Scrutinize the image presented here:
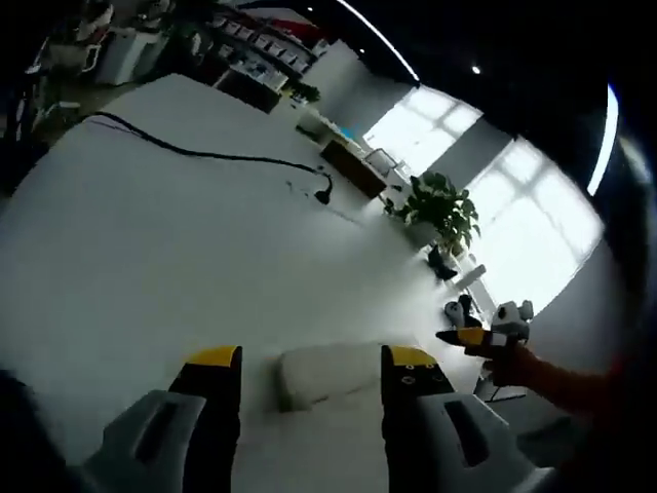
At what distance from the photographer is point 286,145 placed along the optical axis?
651mm

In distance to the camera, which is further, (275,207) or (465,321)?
(465,321)

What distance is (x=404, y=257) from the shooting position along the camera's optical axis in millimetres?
676

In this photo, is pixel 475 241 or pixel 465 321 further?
pixel 475 241

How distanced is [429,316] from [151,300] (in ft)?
1.88

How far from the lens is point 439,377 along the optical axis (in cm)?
7.1

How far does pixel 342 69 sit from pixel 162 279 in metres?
5.89

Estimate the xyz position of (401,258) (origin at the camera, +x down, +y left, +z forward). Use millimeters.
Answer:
(31, -254, 645)

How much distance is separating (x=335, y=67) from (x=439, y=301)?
561.9cm

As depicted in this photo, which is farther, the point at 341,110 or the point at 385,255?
the point at 341,110

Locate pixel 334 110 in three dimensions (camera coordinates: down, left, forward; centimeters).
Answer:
(-348.3, -35.2, 470.3)

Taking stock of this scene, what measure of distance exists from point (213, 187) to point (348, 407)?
0.33 meters

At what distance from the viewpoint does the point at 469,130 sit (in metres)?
2.22

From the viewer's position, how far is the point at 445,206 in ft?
2.76

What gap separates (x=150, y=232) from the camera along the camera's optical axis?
0.561 feet

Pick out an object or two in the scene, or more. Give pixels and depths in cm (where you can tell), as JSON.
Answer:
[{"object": "pale oblong case", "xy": [320, 372], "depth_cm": 20.3}, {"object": "broad white tabletop", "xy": [175, 247], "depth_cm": 18.5}, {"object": "potted plant", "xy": [441, 211], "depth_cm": 84.5}, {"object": "black cable", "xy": [205, 154]}]

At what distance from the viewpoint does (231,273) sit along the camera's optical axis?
0.22 meters

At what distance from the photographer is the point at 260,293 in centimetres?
22.6
